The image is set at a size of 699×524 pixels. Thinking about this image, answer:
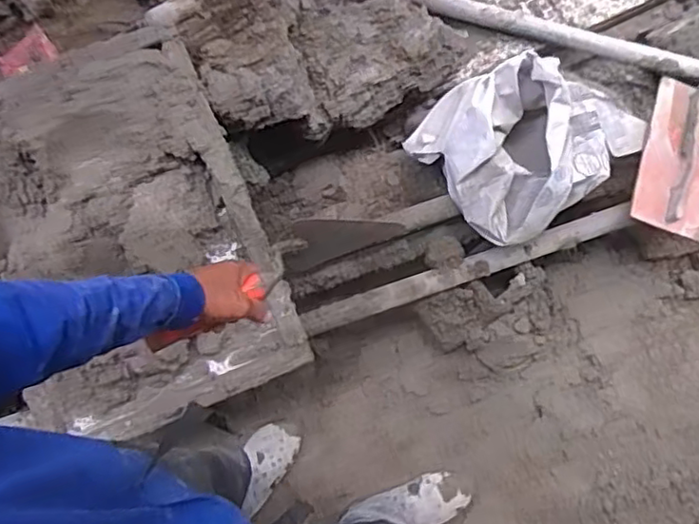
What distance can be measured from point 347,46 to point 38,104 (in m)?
0.635

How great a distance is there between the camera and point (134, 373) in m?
1.119

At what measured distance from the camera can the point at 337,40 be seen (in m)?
1.394

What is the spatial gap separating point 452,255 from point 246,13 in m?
0.664

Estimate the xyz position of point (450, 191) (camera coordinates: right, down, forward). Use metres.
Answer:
(0.201, -0.140, 1.238)

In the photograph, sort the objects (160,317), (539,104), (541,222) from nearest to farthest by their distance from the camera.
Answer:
(160,317)
(541,222)
(539,104)

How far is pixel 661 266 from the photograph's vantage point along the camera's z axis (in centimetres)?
142.9

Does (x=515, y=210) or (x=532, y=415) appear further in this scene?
(x=532, y=415)

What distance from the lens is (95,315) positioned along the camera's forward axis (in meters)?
0.562

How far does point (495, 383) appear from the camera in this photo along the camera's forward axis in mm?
1363

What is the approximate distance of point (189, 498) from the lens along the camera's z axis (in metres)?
0.599

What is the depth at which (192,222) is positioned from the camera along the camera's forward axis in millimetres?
1195

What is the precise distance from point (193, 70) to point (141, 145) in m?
0.183

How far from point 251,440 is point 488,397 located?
0.521 m

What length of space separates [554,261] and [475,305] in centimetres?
24.7

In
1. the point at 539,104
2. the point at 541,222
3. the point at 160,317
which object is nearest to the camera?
the point at 160,317

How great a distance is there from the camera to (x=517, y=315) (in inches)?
51.15

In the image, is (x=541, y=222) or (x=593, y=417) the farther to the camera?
(x=593, y=417)

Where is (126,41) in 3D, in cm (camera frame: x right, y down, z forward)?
(-43.5, -43.0, 123.2)

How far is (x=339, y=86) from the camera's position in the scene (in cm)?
136.6

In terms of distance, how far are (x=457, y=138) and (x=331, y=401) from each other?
629 millimetres

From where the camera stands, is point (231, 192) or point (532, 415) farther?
point (532, 415)

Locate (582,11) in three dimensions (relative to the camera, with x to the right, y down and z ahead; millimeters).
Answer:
(582, -624, 1544)
